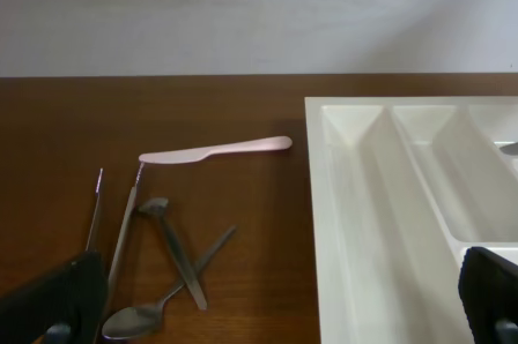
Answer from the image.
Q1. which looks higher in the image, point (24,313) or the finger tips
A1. In the image, the finger tips appear higher than point (24,313).

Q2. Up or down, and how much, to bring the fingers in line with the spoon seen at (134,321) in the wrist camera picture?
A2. 15.7 cm down in the tool frame.

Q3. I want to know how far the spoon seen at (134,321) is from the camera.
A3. Roughly 25.9 cm from the viewpoint.

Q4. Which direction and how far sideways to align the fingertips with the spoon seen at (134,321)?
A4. Best guess: 10.5 cm left.

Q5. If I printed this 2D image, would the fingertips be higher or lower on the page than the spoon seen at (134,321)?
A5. The fingertips are higher in the 2D image.

